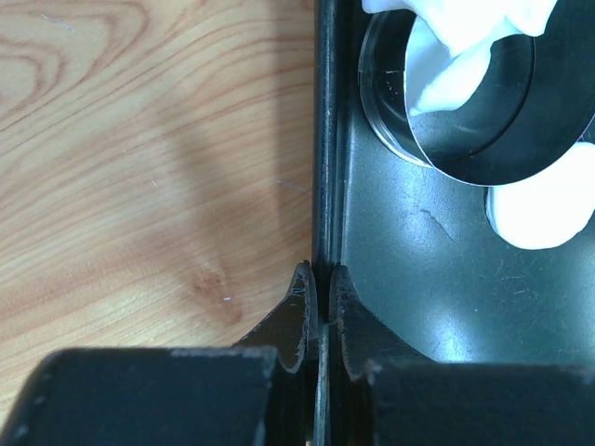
Input: Roughly how far is point (189, 220) from point (289, 256) in the actual scene? Measure in inches.
Output: 1.6 inches
Input: From where this photo was taken, how far away is point (189, 220)? Measure in inches.
Output: 6.0 inches
Input: Now find how far point (120, 83) is from point (185, 119). Measure in inches.
Output: 0.9 inches
